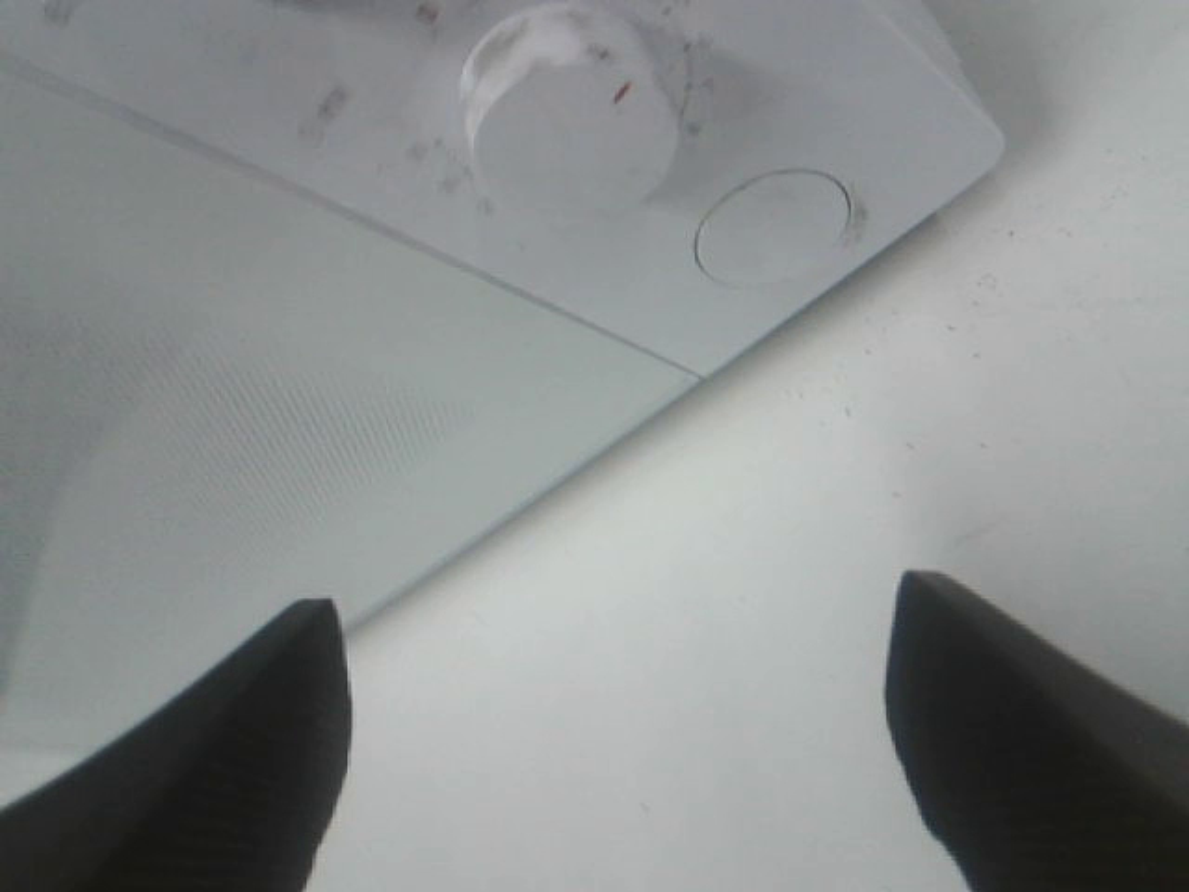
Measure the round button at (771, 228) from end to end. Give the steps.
Actual span ≈ 3.6 cm
Edge pixels: (696, 259), (850, 197)
Span in pixels = sqrt((850 - 696)^2 + (259 - 197)^2) = 166 px
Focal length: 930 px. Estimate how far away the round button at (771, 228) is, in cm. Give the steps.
Depth = focal length * actual span / span in pixels = 930 * 3.6 / 166 = 20.2 cm
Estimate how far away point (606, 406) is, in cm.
25.7
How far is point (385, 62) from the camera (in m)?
0.163
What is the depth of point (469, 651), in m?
0.296
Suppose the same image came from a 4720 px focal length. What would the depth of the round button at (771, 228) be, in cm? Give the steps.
Depth = focal length * actual span / span in pixels = 4720 * 3.6 / 166 = 102.4 cm
